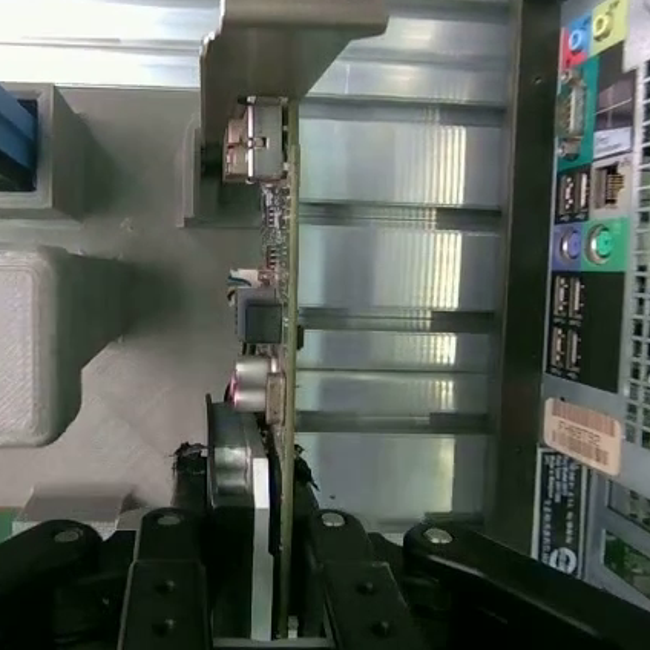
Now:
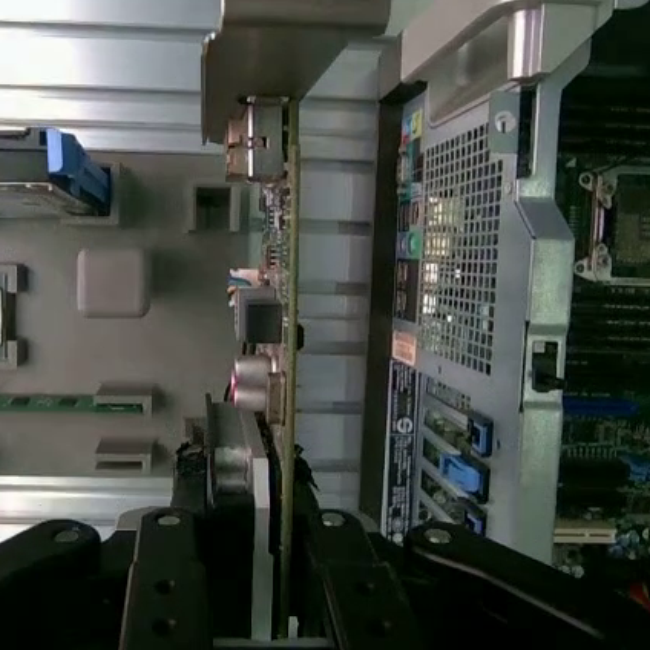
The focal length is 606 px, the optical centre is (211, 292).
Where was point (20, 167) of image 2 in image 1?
out of view
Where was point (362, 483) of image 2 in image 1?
out of view
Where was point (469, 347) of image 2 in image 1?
out of view
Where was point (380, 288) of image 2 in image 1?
[523, 323]
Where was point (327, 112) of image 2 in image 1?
[422, 22]
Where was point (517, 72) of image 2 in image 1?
out of view
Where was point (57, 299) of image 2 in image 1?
out of view
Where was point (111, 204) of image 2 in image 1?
[38, 171]
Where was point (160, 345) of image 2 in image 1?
[136, 422]
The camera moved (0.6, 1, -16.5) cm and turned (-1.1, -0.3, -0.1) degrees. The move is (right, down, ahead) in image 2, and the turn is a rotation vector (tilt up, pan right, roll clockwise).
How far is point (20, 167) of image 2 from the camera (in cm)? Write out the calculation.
Same point in image 1: out of view, so can't triangulate
Estimated depth ≈ 23.5 cm
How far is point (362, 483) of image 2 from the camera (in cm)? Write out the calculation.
Same point in image 1: out of view, so can't triangulate
Estimated depth ≈ 38.9 cm
